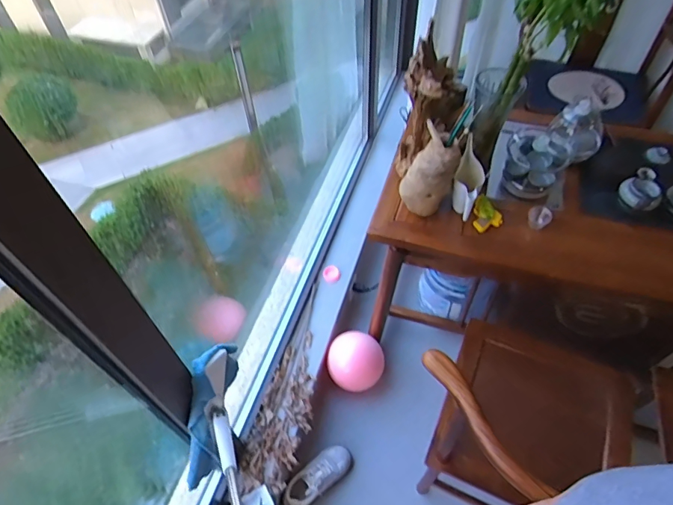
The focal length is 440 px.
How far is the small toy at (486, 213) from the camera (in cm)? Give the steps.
Edge pixels: (482, 194), (482, 233)
Real size ≈ 10.0 cm
Size in pixels = 233 − 194 = 39 px
Depth = focal length × real size / size in pixels = 440 × 10.0 / 39 = 112.8 cm
